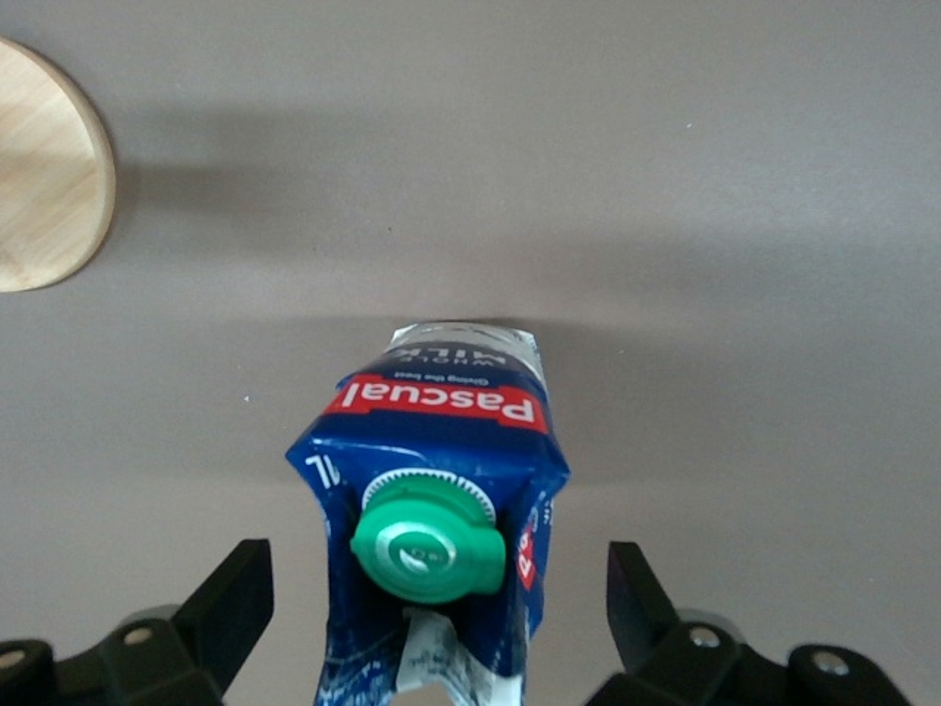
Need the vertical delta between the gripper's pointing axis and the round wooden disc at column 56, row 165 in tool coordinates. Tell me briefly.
Just 148mm up.
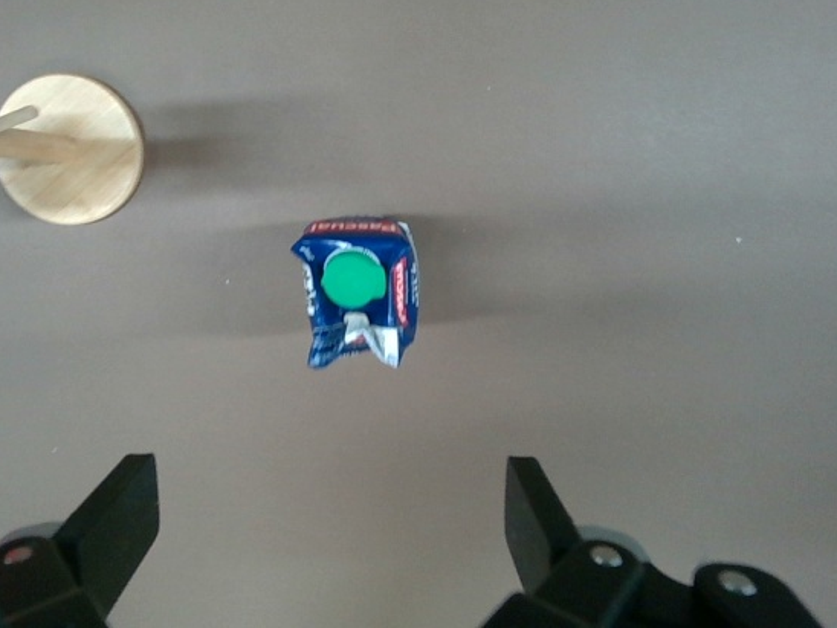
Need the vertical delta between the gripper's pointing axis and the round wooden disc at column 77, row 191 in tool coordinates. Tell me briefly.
Just 97mm up.
